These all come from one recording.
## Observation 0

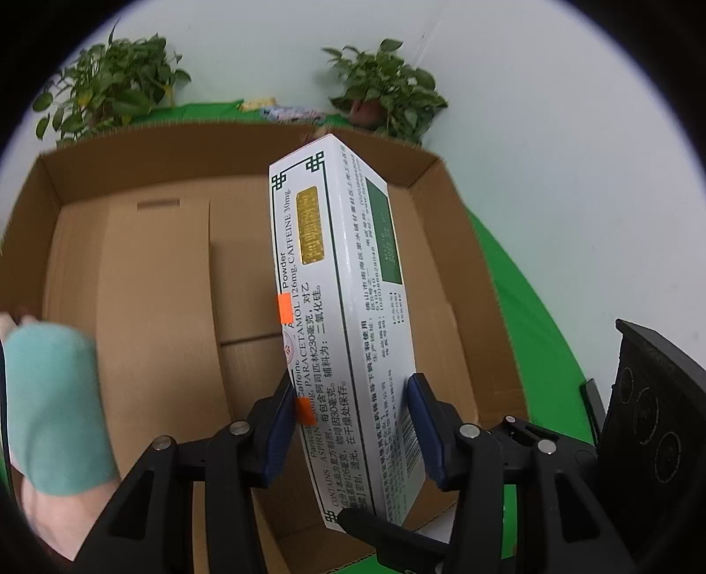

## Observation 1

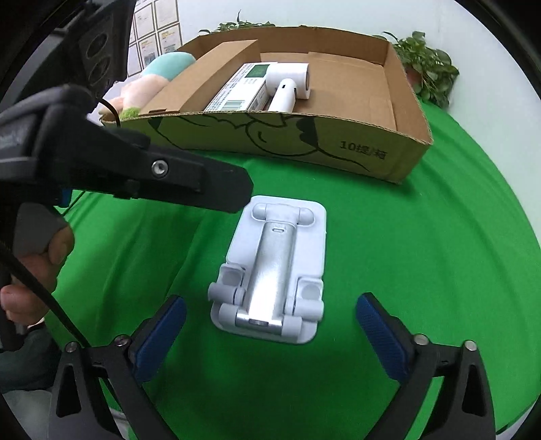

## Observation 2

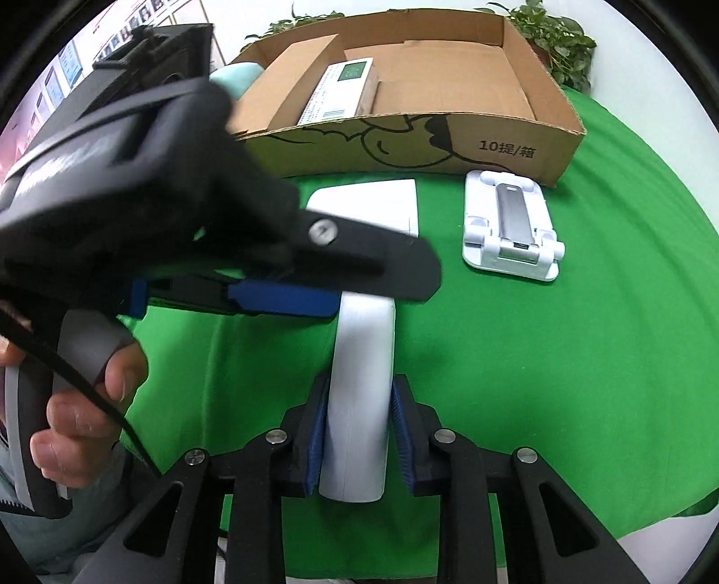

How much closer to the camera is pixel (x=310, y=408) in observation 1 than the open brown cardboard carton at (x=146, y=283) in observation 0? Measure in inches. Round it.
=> 1 inch
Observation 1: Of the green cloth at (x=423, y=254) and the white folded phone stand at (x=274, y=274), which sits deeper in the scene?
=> the green cloth
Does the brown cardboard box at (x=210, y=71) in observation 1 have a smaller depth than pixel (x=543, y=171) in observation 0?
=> yes
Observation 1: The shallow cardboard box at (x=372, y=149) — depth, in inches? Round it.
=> about 6 inches
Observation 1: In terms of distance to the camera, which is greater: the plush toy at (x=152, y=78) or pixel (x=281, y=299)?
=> the plush toy at (x=152, y=78)
